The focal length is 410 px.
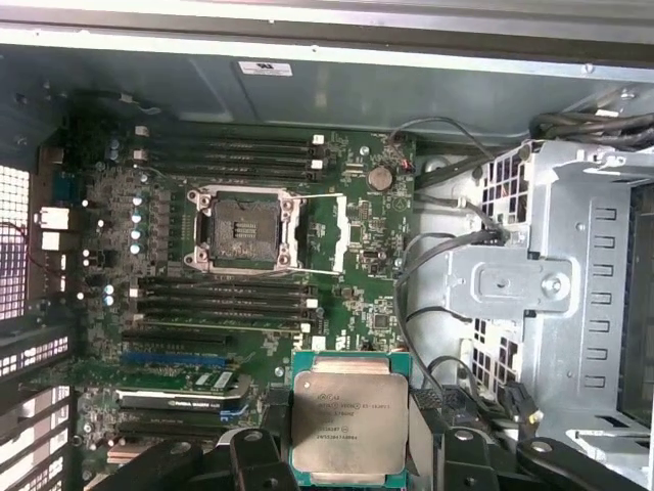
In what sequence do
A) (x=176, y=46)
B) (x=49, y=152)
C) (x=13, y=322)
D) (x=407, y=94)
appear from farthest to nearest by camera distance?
(x=49, y=152)
(x=13, y=322)
(x=407, y=94)
(x=176, y=46)

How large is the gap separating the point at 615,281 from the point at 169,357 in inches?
13.76

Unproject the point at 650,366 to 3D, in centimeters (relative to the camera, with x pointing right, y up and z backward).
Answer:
(22.1, -7.9, -27.2)

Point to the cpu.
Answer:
(351, 423)

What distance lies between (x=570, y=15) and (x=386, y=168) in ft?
0.557

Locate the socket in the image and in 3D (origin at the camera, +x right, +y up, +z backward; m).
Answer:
(250,230), at (-0.066, 0.017, -0.351)

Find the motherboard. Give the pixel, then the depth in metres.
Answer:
(357, 282), 0.356 metres

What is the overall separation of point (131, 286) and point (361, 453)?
0.261 metres

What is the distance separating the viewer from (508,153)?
313 millimetres

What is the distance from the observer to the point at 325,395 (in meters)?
0.148

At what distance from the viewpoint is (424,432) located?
12.2 cm

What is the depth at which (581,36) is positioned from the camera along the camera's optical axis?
20.4 centimetres

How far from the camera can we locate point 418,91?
0.858 feet

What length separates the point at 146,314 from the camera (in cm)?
34.5

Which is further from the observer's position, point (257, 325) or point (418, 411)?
point (257, 325)

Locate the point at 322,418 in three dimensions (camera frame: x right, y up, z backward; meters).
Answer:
(-0.002, -0.062, -0.149)

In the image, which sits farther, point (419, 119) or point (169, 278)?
point (169, 278)

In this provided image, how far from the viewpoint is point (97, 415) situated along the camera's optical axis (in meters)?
0.353

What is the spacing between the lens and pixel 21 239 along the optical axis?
309 millimetres

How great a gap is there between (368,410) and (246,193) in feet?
0.809
